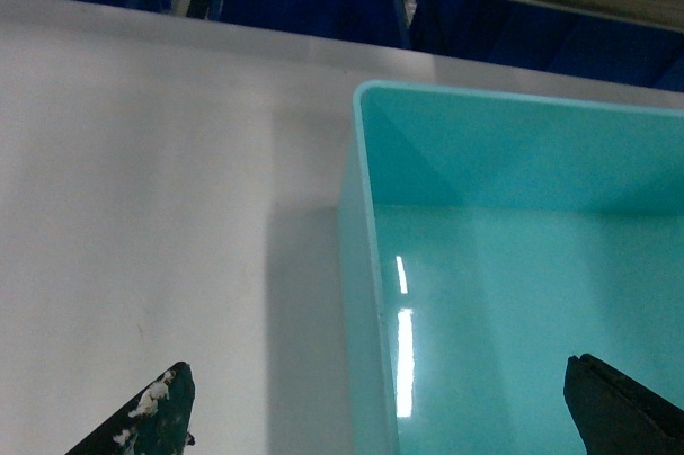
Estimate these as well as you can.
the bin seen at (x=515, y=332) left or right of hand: right
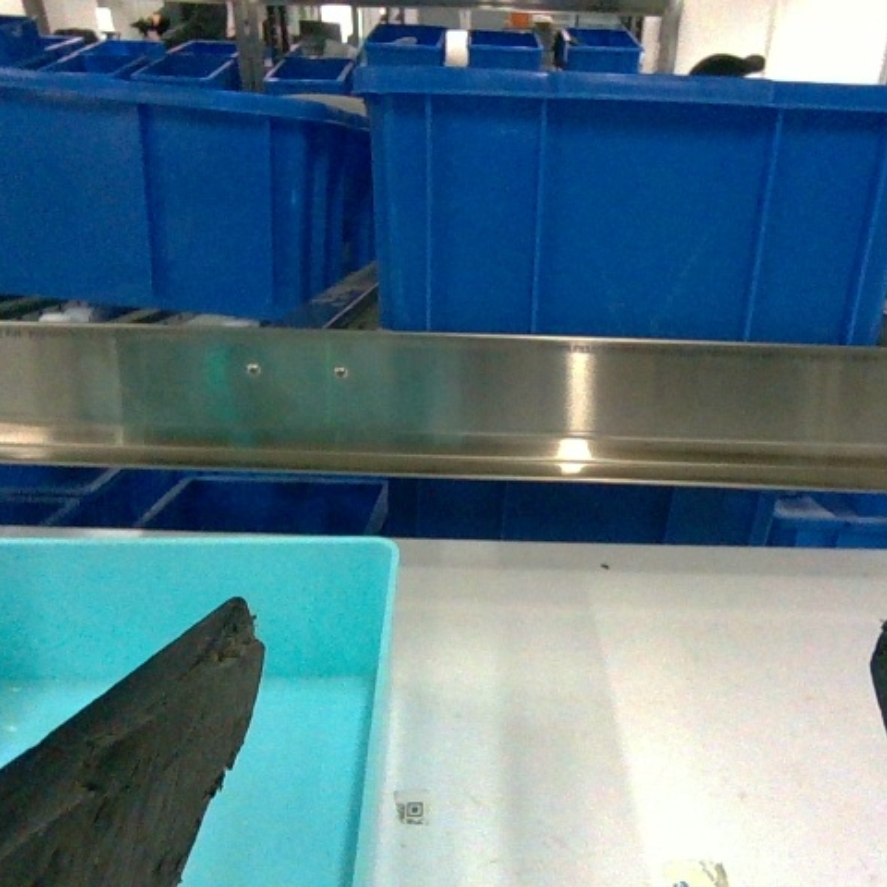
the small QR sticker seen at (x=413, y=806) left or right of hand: left
